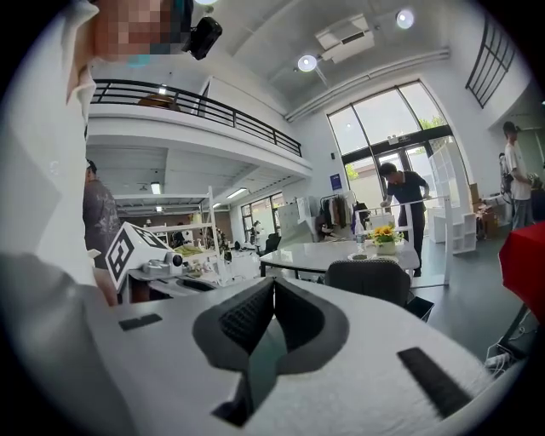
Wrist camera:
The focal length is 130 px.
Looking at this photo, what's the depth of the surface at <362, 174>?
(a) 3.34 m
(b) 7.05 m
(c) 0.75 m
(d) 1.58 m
a
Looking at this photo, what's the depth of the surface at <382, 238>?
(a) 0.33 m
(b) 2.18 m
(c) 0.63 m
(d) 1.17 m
c
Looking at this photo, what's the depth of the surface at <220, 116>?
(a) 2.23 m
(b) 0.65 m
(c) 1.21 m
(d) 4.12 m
a
